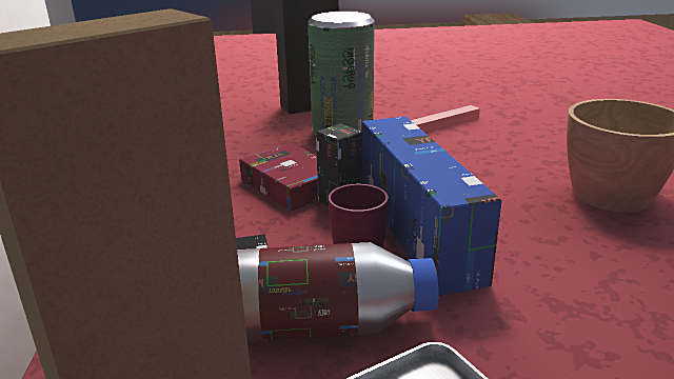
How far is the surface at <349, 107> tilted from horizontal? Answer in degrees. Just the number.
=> 90
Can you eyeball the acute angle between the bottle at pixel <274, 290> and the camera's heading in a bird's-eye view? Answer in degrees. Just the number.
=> 86
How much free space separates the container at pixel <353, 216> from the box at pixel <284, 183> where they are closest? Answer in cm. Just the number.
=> 5.7
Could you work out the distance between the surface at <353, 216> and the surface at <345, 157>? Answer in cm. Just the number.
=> 7.9
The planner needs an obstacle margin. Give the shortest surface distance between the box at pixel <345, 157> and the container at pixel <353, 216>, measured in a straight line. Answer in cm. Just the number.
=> 3.3
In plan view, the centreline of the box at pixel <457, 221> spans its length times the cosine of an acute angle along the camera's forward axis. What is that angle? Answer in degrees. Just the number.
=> 15
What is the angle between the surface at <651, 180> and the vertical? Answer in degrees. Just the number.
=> 13
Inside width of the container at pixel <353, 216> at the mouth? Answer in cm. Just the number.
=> 3.8
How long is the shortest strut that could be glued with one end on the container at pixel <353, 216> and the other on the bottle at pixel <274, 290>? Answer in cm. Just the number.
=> 3.9
